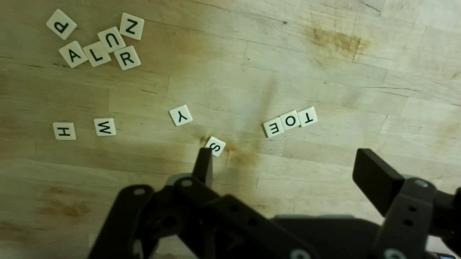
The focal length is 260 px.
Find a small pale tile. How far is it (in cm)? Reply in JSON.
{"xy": [61, 24], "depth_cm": 23.6}
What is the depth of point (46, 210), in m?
0.31
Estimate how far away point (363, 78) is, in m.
0.27
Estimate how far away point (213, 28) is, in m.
0.25
